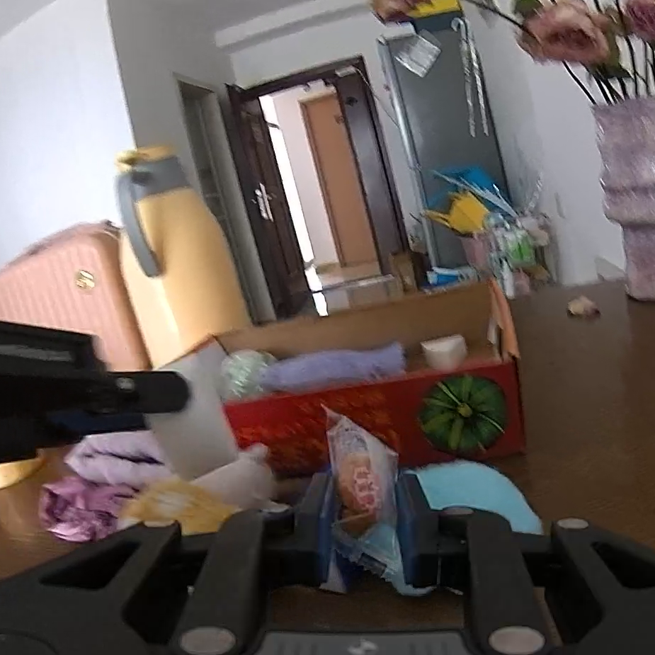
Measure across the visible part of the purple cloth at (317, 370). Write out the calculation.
Real size ~ 14.0 cm
Edge pixels: (261, 380), (404, 356)
Size in the image = sqrt((404 - 261)**2 + (380 - 356)**2) = 145 px
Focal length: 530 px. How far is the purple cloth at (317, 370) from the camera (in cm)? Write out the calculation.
Depth = focal length * real size / size in the image = 530 * 14.0 / 145 = 51.2 cm
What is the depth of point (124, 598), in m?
0.066
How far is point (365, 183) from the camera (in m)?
4.758
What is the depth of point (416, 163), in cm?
301.7
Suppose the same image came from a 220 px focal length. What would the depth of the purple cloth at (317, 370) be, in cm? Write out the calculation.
Depth = focal length * real size / size in the image = 220 * 14.0 / 145 = 21.2 cm
